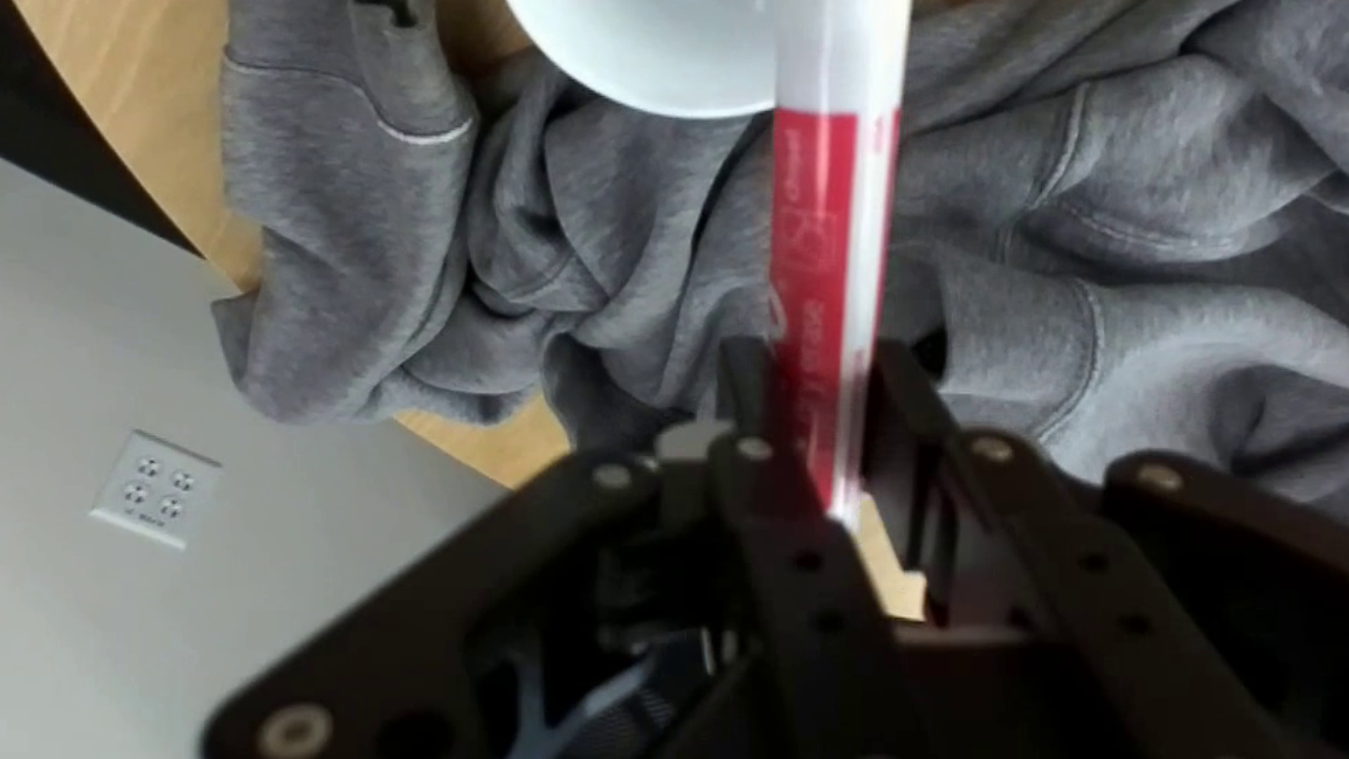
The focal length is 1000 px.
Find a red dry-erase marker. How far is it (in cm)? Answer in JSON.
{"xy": [834, 222], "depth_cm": 14.5}
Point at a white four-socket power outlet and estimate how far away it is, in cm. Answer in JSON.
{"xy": [156, 487], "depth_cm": 137.4}
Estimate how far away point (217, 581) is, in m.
1.368
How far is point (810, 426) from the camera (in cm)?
15.8
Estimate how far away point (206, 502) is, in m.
1.404
